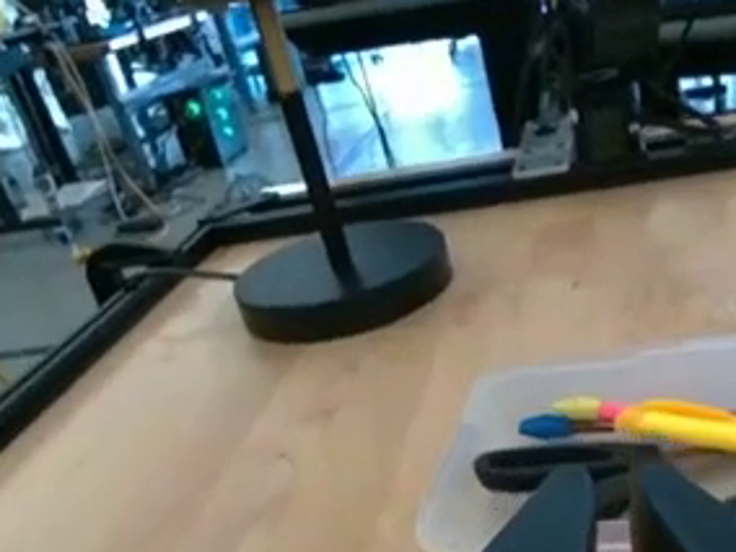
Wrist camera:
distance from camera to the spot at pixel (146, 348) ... 62.2 cm
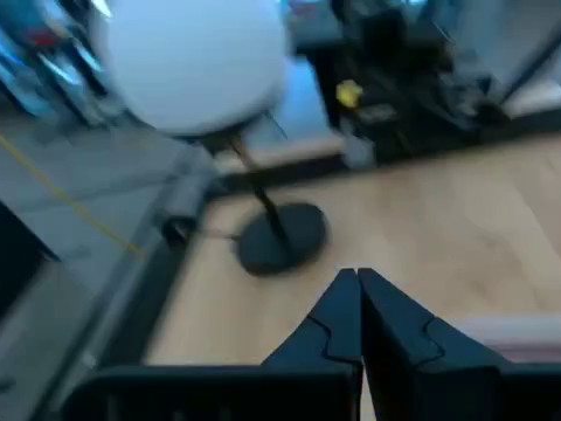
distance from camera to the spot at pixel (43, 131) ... 448.7 cm
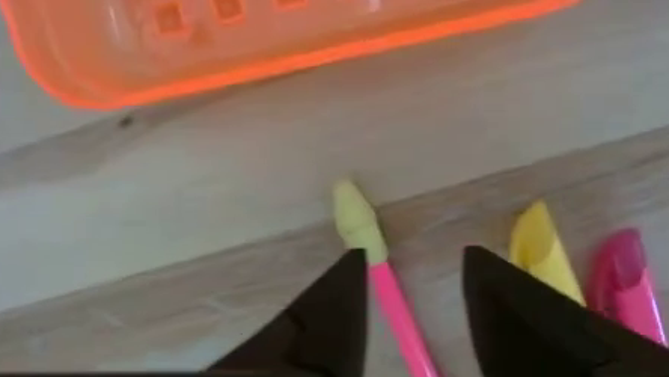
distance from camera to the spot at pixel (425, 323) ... 14.8 cm
